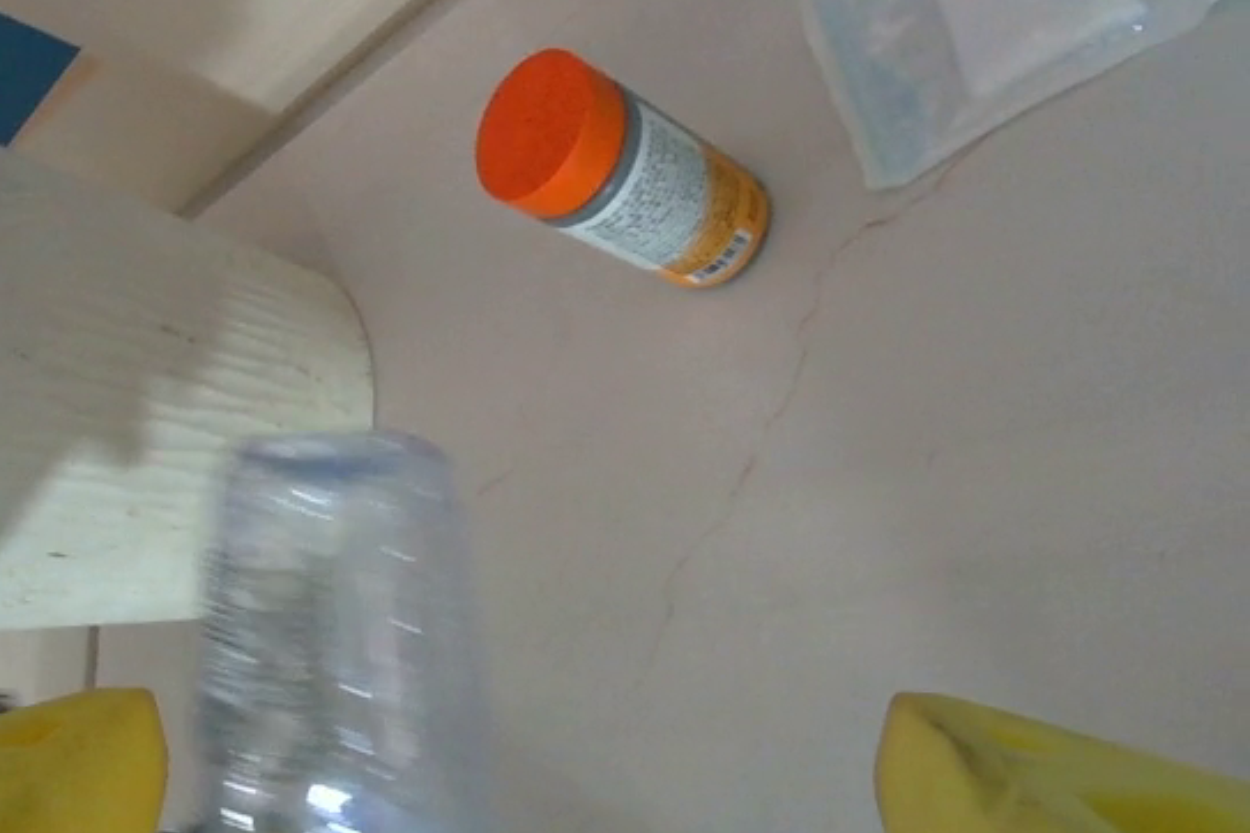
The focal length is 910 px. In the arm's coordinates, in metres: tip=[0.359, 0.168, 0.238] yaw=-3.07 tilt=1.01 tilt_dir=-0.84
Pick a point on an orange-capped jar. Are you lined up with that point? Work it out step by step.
Orange-capped jar: pixel (576, 153)
Spot straight below the gripper: (1087, 690)
Error right in the picture ≈ -0.089 m
Error up in the picture ≈ 0.156 m
Picture right, in the arm's axes = (cos(yaw), sin(yaw)) = (cos(-3.07), sin(-3.07)) = (-0.997, -0.072)
Picture up, in the arm's axes = (-sin(yaw), cos(yaw)) = (0.072, -0.997)
Move = error right * picture right + error up * picture up = -0.089 * (-0.997, -0.072) + 0.156 * (0.072, -0.997) = (0.100, -0.149) m
Target = tip + move = (0.359, 0.168) + (0.100, -0.149) = (0.459, 0.019) m
Length of the move = sqrt(0.100^2 + (-0.149)^2) = 0.179 m
Lined up (within 0.02 m)? 0.179 >= 0.02, so no
